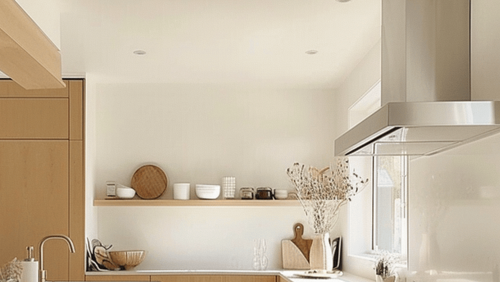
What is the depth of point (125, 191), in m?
5.680
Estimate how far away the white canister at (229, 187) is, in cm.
576.6
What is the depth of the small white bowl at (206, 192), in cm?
566.4
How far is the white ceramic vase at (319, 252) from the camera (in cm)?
516.4
